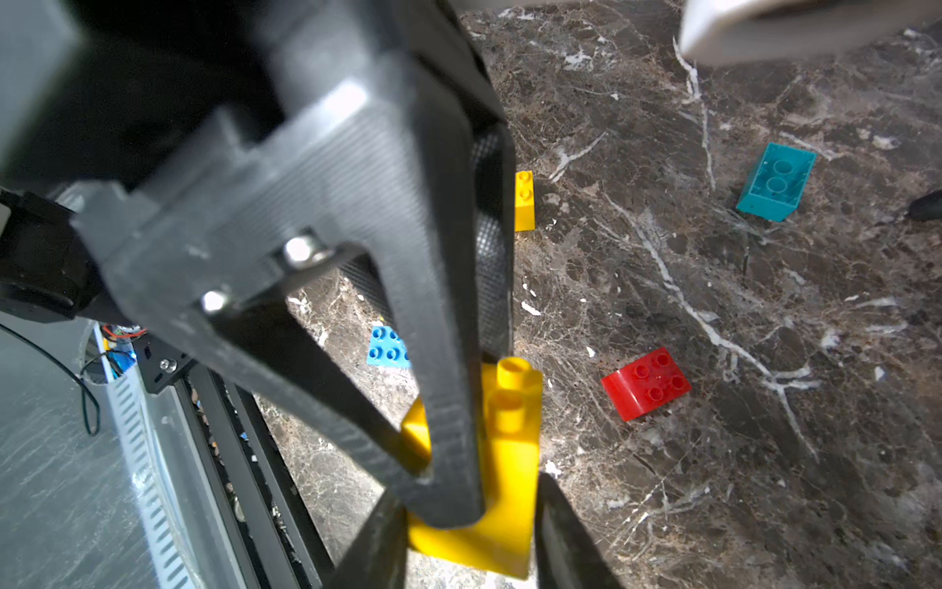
Question: The yellow lego brick at (488, 545) is fixed. To meet it, should the red lego brick at (649, 383) go farther from the camera or closer to the camera? Reply with one of those two words.
Answer: closer

Question: On the image's horizontal axis, does the red lego brick at (649, 383) fall left or right of the yellow lego brick at (488, 545)?
Answer: right

Question: Looking at the image, is the blue brick at (770, 199) to the left or to the right of the gripper's fingertips?
Answer: right

Question: Considering only the vertical axis of the image, is the red lego brick at (649, 383) down or up from the blue brick at (770, 199)?
Answer: down

Question: To end up at the blue brick at (770, 199), does the yellow lego brick at (488, 545) have to move farther from the camera or closer to it?
Answer: farther

